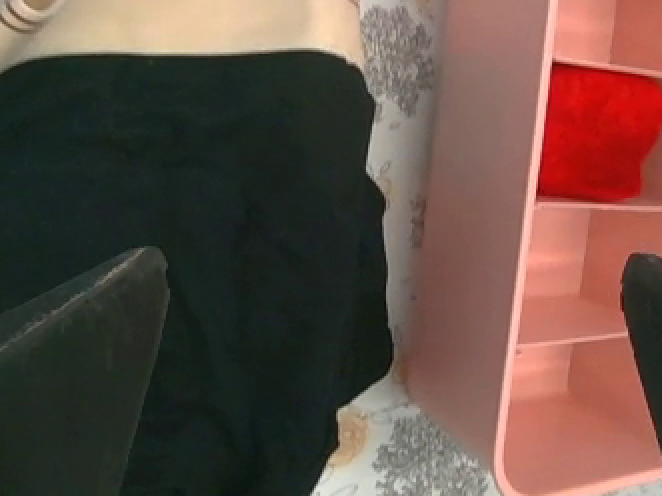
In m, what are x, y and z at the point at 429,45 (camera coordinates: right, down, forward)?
(0.045, -0.093, 0.352)

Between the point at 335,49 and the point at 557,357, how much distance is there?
8.84 inches

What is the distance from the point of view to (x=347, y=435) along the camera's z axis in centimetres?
37.6

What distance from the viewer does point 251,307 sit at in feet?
1.010

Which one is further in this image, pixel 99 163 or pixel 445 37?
pixel 445 37

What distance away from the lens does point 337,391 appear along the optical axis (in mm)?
324

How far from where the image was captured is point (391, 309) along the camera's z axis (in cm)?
37.3

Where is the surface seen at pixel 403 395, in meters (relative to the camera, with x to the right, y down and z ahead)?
(0.036, 0.071, 0.387)

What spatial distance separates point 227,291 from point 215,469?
0.078m

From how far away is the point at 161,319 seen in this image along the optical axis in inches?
6.03

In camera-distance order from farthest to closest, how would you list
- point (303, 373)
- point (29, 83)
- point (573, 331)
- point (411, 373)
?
point (411, 373) > point (573, 331) > point (303, 373) > point (29, 83)

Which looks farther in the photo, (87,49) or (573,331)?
(573,331)

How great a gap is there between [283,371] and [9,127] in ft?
0.434

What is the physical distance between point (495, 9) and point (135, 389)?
23.1 cm

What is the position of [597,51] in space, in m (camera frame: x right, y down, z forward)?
(0.140, -0.103, 0.395)

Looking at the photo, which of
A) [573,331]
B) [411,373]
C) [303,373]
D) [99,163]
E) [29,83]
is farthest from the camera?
[411,373]

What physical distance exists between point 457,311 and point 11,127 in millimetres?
187

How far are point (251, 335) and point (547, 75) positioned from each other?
0.149m

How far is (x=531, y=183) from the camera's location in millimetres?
287

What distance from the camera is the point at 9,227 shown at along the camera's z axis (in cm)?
28.2

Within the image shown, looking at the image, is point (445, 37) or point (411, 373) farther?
point (411, 373)

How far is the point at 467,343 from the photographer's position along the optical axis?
32.7 centimetres

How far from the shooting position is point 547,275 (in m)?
0.410
